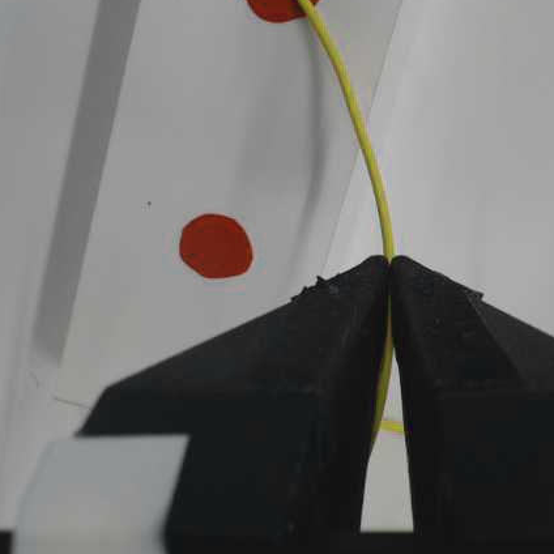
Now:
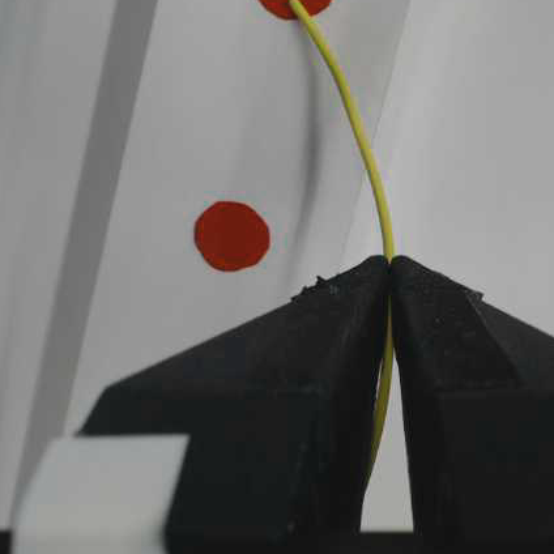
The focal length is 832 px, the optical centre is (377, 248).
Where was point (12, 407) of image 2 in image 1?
[42, 182]
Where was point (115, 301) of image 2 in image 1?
[155, 53]
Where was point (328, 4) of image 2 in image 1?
out of view
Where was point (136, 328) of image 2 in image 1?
[176, 85]
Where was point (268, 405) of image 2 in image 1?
on the gripper
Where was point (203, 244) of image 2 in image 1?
out of view
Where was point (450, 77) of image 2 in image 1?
out of view
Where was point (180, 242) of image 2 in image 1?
out of view
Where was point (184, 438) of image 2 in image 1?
on the gripper
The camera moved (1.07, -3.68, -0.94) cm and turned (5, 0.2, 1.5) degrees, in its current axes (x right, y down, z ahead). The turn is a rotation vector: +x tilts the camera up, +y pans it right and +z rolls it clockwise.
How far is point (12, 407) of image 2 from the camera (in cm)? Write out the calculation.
Same point in image 1: (42, 182)
Lens distortion: small
Corrected for the turn = (42, 182) rotated by (-5, -0.2, -1.5) degrees = (39, 264)
Parallax in y = 264 - 407 = -143 px
Pixels from centre = 264 - 248 = 16 px
Depth = (focal length * move down - pixels from centre * move ahead) / parallax = (832 * (-3.68) - 16 * (-0.94)) / (-143) = (-3061.76 - (-15.04)) / (-143) = -3046.72 / (-143) = 21.3 cm
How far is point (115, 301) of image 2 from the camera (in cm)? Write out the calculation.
Same point in image 1: (155, 53)
Lens distortion: small
Corrected for the turn = (155, 53) rotated by (-5, -0.2, -1.5) degrees = (151, 134)
Parallax in y = 134 - 301 = -167 px
Pixels from centre = 134 - 248 = -114 px
Depth = (focal length * move down - pixels from centre * move ahead) / parallax = (832 * (-3.68) - (-114) * (-0.94)) / (-167) = (-3061.76 - 107.16) / (-167) = -3168.92 / (-167) = 19.0 cm
